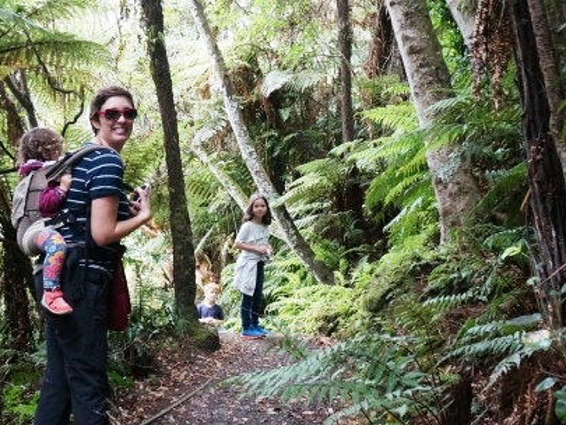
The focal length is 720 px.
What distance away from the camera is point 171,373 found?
6346 mm

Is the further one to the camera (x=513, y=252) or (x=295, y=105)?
(x=295, y=105)

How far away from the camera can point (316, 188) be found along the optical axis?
10.9m

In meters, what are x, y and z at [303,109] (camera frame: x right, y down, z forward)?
(0.34, -1.80, 12.90)

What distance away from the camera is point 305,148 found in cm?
1276

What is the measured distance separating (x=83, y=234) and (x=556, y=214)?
2198 millimetres

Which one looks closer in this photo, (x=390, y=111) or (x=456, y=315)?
(x=456, y=315)

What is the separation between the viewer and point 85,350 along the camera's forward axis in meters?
3.52

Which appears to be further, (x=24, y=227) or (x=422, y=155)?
(x=422, y=155)

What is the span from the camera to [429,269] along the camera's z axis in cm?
602

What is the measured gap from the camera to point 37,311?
5.73m

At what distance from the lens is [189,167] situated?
13668 millimetres

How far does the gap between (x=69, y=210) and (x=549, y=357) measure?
229cm

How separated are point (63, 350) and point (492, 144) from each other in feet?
9.12

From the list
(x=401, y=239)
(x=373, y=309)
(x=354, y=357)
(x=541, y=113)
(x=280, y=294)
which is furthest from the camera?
(x=280, y=294)

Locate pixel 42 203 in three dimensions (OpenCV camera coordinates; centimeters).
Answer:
(-124, -4, 364)

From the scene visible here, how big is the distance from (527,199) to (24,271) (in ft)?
13.1

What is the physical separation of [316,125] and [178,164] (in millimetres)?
5720

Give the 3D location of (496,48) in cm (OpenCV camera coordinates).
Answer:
(72, -56, 254)

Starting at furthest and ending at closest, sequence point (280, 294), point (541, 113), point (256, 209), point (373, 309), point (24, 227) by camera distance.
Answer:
point (280, 294), point (256, 209), point (373, 309), point (24, 227), point (541, 113)

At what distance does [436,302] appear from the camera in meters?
3.81

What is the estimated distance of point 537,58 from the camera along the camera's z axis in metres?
2.37

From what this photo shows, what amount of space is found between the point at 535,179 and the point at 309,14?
10274mm
